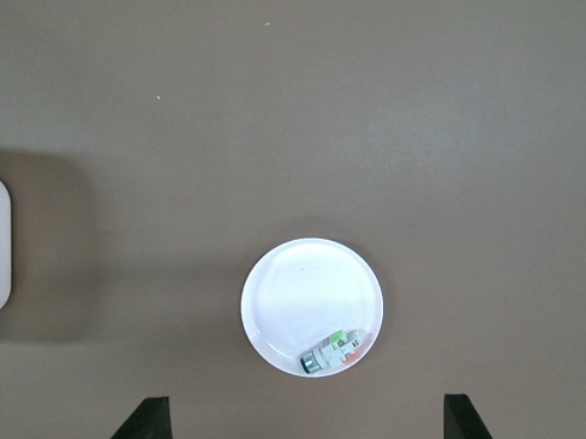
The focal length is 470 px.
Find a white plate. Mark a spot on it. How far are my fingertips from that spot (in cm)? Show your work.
Where the fingertips would meet: pixel (307, 404), depth ≈ 16.4 cm
White plate: pixel (312, 288), depth ≈ 61.2 cm
Ahead = object depth - fingertip depth = 61.2 - 16.4 = 44.8 cm
Right of the fingertips ≈ -2.2 cm
Down from the fingertips ≈ 0.9 cm
Straight-line distance = √(ahead² + right² + down²) = √(44.8² + (-2.2)² + 0.9²) = 44.9 cm
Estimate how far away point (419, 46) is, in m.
0.58
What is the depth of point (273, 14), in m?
0.58
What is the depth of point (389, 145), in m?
0.59
